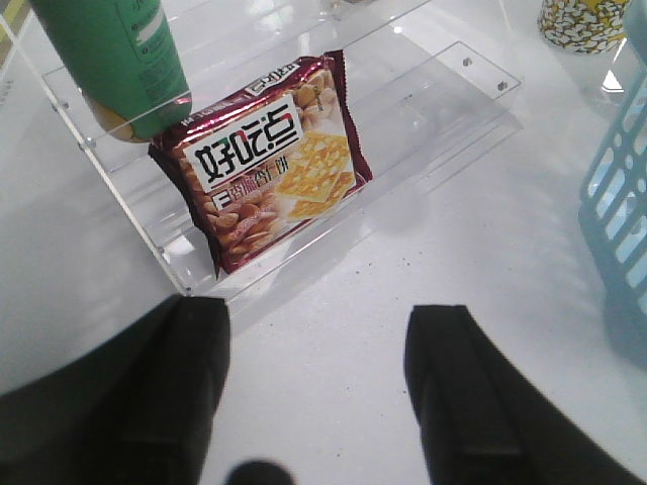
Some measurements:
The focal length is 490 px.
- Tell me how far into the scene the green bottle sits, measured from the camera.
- 274 mm
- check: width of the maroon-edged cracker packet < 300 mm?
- yes
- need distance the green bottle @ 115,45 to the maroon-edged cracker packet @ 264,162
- 111 mm
